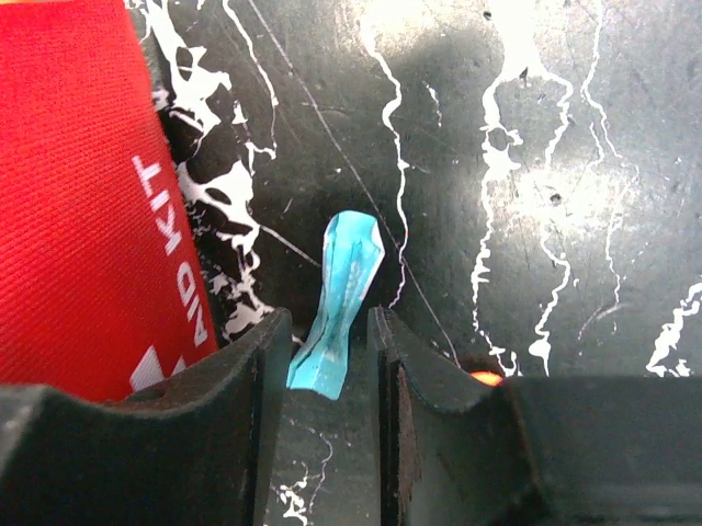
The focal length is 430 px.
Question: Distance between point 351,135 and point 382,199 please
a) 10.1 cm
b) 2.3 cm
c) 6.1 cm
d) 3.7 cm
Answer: b)

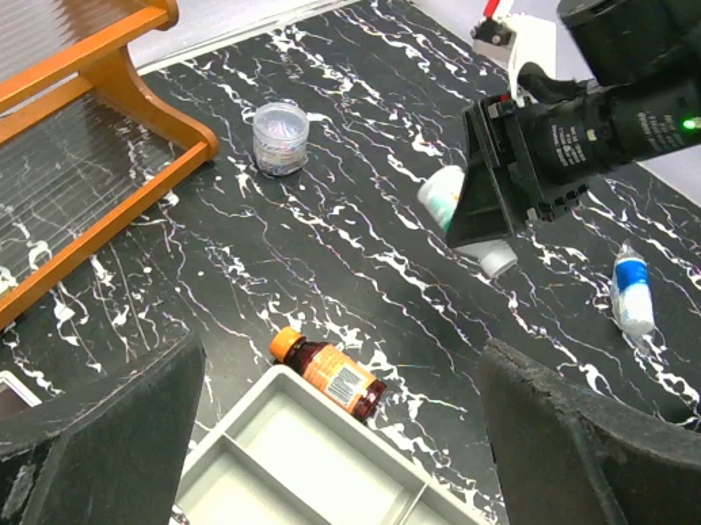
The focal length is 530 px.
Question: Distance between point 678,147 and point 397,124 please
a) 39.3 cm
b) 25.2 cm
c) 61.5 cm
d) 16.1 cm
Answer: a)

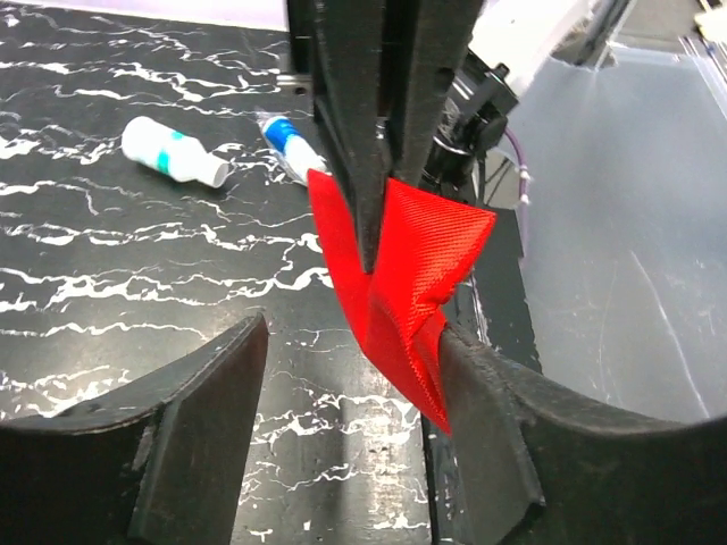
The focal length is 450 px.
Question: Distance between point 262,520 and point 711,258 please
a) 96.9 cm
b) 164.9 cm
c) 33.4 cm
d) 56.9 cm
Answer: d)

